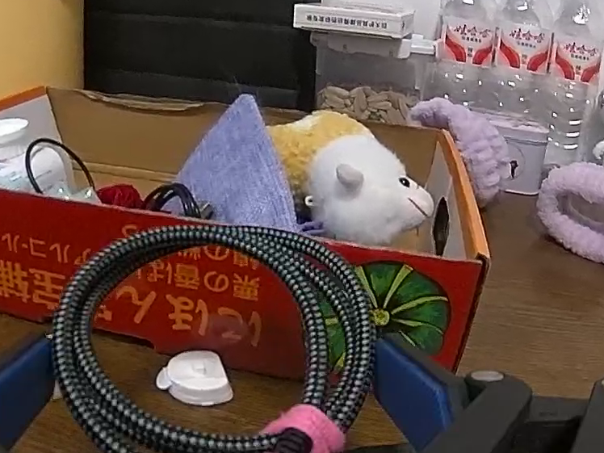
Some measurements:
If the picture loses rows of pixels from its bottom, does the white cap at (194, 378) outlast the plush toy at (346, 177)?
No.

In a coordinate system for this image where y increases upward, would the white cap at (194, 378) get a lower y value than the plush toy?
Yes.

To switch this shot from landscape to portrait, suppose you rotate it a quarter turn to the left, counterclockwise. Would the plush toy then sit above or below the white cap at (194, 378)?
Above.

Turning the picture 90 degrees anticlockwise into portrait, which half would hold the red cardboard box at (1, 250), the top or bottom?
Bottom.

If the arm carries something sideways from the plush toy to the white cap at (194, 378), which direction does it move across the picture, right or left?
Left.

